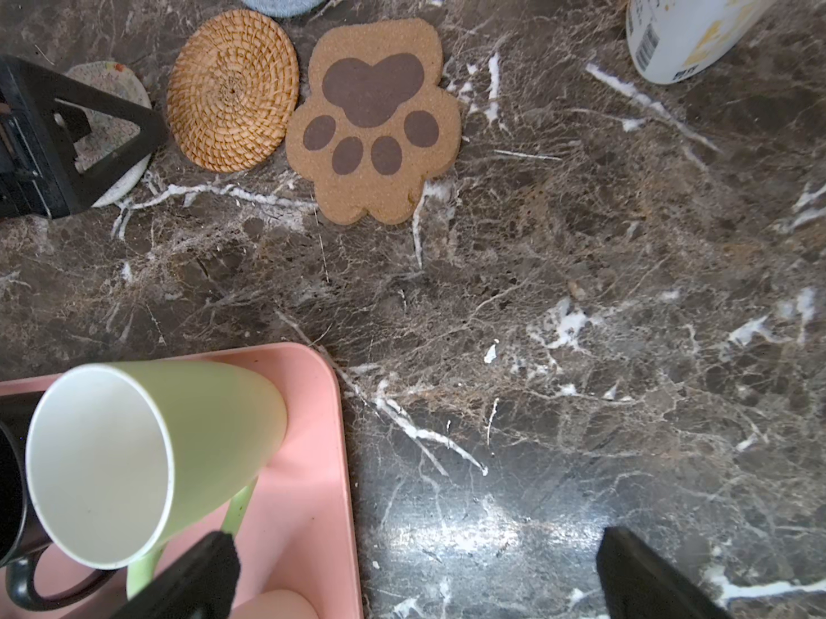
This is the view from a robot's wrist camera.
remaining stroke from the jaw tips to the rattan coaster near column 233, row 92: 0.251 m
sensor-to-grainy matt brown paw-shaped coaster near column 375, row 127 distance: 0.243 m
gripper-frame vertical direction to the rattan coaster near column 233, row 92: up
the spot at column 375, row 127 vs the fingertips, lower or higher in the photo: higher
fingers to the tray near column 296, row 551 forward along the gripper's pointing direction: 0.105 m
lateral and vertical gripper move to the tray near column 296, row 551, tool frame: left 0.080 m, down 0.149 m
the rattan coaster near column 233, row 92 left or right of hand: left
